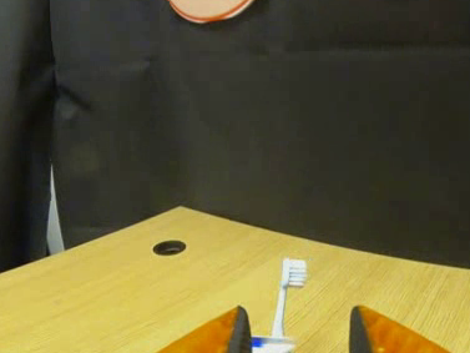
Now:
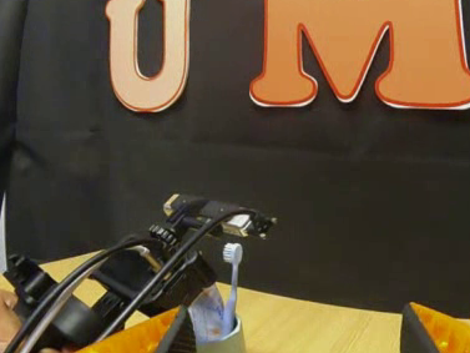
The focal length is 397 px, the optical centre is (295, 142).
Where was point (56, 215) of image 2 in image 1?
[116, 169]
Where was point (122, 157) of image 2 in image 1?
[191, 85]
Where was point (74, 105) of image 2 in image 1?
[122, 32]
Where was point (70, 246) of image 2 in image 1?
[136, 206]
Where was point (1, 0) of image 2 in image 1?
out of view
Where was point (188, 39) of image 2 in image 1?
out of view
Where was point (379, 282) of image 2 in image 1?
out of view
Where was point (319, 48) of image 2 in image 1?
out of view
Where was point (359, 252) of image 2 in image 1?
out of view
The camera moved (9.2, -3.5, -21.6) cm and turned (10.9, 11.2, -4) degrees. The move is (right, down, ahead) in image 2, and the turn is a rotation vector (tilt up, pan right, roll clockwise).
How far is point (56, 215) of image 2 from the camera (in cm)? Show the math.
Match in image 1: (116, 169)
Lens distortion: too large to triangulate
Estimated depth ~ 85.1 cm
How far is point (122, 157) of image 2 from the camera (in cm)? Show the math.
Match in image 1: (191, 85)
Lens distortion: too large to triangulate
Estimated depth ~ 81.2 cm
